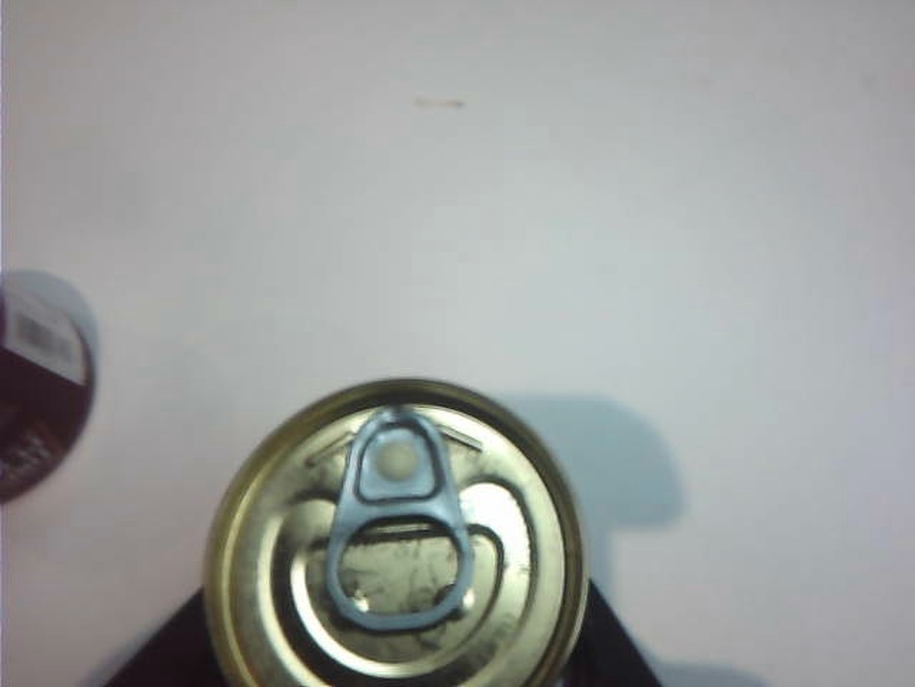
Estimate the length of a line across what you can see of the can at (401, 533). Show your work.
True size ~ 5.4 cm
Edges: (210, 533), (581, 533)
Size in the image = 581 - 210 = 371 px
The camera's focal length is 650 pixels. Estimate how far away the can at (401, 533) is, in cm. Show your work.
Distance = focal length * true size / size in the image = 650 * 5.4 / 371 = 9.5 cm
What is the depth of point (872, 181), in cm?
15.6
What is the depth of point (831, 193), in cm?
15.6
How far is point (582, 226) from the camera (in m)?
0.16
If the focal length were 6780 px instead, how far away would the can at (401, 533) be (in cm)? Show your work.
Distance = focal length * true size / size in the image = 6780 * 5.4 / 371 = 98.7 cm
